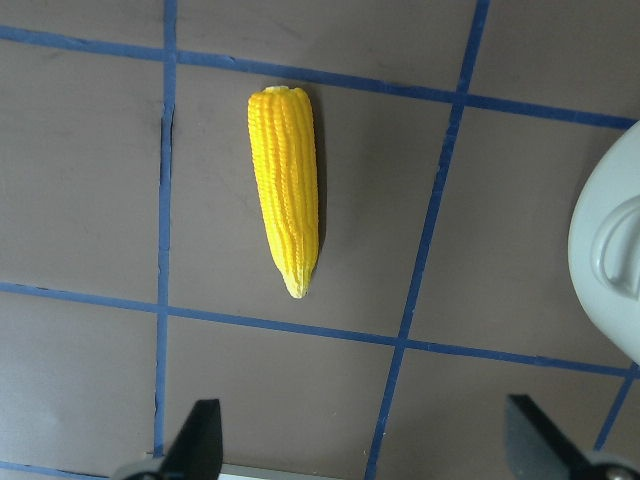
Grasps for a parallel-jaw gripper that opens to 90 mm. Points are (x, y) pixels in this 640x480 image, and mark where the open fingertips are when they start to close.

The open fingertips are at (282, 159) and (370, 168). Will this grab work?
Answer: No

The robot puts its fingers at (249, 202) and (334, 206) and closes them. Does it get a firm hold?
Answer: Yes

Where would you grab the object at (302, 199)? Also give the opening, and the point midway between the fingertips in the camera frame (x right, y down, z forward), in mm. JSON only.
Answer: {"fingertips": [[251, 199], [329, 194]], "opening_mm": 68, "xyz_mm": [-30, -36, 399]}

